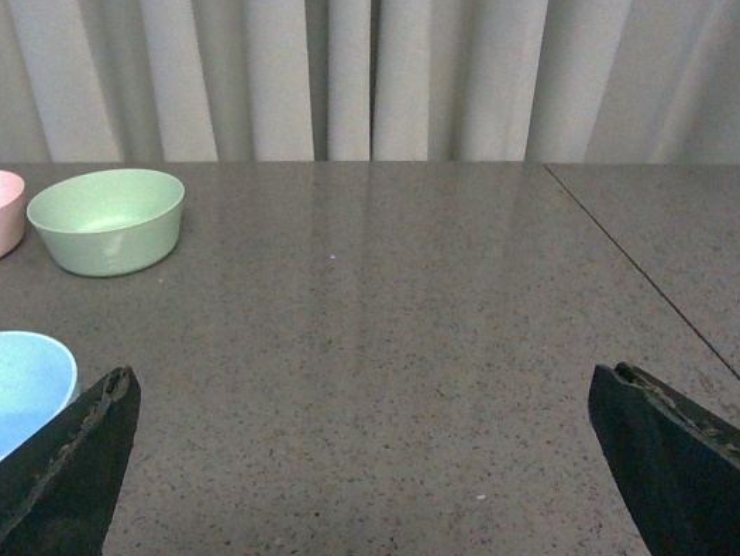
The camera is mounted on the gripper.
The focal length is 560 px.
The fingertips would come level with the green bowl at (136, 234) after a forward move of 28.2 cm.
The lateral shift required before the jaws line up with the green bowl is 13.1 cm to the left.
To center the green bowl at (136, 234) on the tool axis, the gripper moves 13.1 cm to the left and 12.3 cm down.
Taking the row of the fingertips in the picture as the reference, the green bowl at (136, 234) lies above it.
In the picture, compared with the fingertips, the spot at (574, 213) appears higher.
